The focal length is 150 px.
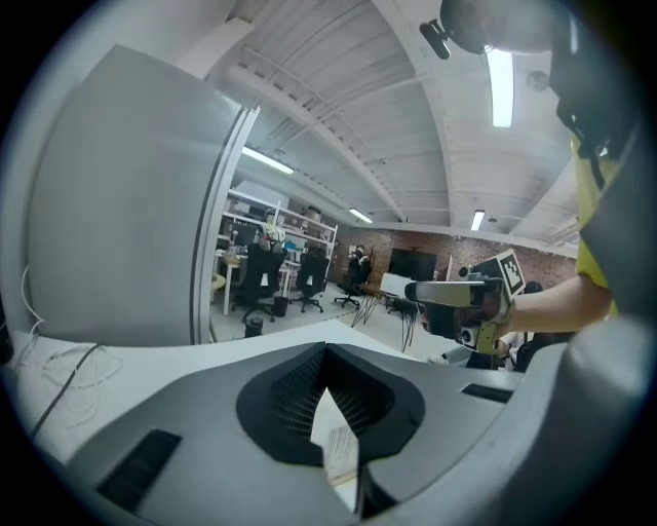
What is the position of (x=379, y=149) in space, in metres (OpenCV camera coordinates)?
(0.832, -1.874, 2.165)

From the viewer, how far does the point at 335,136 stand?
203.8cm

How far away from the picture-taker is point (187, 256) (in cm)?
33.7

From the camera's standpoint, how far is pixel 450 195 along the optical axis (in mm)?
2477

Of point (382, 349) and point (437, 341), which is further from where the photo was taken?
point (437, 341)

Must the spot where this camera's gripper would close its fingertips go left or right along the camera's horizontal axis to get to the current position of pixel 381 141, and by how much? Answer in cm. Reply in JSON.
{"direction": "right", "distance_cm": 79.9}

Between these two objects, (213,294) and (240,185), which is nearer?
(213,294)

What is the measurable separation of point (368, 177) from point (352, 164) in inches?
20.03

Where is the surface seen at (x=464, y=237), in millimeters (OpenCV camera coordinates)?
(3897, -705, 3587)

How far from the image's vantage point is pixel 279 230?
184.2 centimetres

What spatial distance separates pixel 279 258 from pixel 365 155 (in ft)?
7.63

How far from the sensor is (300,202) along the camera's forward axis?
4.53 meters

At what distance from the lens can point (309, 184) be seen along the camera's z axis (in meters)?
3.89

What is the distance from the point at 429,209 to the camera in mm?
3491

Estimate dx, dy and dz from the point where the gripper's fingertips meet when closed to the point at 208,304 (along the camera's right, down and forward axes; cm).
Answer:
(-37.6, 7.6, 28.5)

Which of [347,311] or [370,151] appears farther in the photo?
[347,311]

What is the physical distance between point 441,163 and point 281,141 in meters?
2.86

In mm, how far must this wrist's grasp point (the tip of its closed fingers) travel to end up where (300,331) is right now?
523

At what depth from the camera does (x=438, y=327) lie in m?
0.18

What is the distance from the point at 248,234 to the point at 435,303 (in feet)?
9.32

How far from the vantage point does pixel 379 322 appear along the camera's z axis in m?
3.03

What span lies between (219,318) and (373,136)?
11.162ft

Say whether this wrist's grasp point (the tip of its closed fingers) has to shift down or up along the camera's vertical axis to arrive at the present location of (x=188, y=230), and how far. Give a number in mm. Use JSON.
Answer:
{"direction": "up", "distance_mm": 139}

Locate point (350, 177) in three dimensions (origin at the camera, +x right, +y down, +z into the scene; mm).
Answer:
(504, -2002, 3346)

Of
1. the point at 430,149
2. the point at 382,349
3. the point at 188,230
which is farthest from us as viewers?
the point at 430,149

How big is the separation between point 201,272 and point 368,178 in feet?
10.67

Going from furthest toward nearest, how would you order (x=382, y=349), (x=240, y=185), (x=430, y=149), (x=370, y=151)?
(x=240, y=185), (x=370, y=151), (x=430, y=149), (x=382, y=349)
